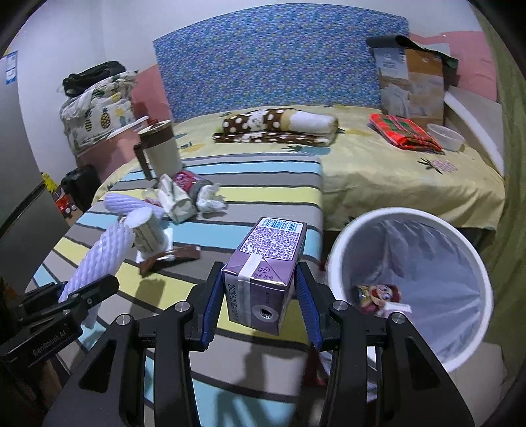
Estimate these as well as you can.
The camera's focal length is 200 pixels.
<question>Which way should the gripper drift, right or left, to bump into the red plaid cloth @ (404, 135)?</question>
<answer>right</answer>
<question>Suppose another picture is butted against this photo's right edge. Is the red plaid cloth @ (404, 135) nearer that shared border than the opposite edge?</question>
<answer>yes</answer>
